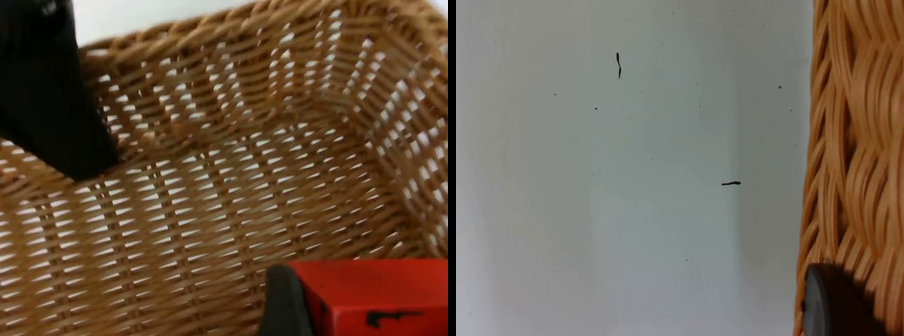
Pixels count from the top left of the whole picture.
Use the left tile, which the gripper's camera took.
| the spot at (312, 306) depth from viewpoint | 9.9 centimeters |
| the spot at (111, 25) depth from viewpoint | 38.0 centimeters |
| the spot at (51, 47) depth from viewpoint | 14.3 centimeters |
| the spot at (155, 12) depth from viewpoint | 39.0 centimeters |
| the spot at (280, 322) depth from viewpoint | 8.2 centimeters |
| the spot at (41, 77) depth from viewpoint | 14.6 centimeters |
